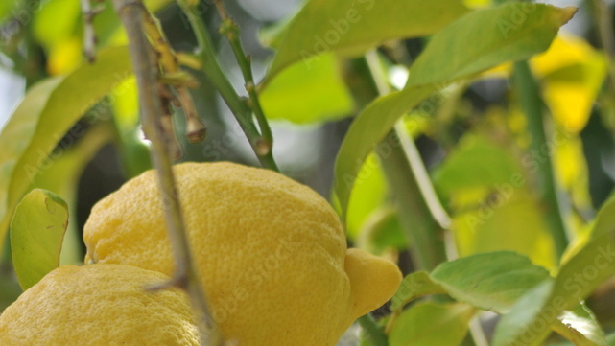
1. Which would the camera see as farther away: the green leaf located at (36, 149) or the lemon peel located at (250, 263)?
The green leaf.
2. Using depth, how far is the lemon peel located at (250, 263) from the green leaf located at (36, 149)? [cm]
12.3 cm.
